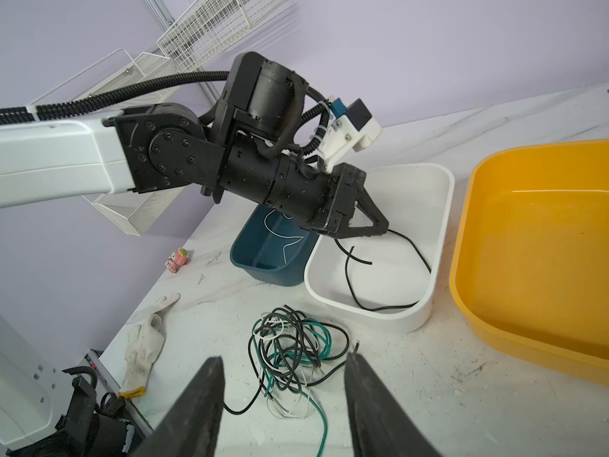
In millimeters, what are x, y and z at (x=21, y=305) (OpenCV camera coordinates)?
(-591, 150, 486)

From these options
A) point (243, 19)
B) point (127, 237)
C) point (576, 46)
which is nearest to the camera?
point (576, 46)

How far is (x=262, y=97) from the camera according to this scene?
209mm

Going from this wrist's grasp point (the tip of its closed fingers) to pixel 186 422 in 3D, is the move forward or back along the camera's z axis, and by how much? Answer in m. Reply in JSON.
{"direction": "back", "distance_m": 0.032}

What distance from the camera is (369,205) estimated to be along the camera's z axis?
0.996ft

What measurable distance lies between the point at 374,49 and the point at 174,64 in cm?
46.3

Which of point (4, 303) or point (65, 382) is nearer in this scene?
point (65, 382)

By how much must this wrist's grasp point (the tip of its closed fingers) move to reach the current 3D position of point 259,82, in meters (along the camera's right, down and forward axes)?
(-0.028, -0.161, 0.112)

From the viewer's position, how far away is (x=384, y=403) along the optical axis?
0.235 feet

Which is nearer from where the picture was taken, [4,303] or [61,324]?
[4,303]

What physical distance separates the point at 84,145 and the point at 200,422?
0.20 meters

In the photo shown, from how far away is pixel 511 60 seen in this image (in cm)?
48.8

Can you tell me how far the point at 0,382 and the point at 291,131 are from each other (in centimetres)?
37.4

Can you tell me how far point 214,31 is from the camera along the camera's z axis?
0.63 meters

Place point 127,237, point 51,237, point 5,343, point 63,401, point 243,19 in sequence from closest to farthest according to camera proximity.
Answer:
point 5,343, point 63,401, point 51,237, point 243,19, point 127,237

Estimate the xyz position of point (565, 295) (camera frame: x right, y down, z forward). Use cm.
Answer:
(26.4, 6.3, 29.0)

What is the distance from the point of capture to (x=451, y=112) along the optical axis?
59.1 cm

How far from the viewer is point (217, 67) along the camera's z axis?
0.74m

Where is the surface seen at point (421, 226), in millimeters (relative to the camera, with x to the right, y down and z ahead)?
(177, -4, 413)

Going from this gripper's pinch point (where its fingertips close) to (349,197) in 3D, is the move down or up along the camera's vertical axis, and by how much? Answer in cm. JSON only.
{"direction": "up", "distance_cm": 7.6}

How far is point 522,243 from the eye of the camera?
0.34 m

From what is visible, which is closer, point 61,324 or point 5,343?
point 5,343

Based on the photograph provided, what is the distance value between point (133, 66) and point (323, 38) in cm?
47.7

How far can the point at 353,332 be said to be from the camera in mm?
357

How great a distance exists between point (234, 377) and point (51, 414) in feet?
0.71

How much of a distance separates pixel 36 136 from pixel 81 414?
1.111 ft

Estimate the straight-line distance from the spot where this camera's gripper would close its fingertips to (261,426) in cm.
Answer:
30.2
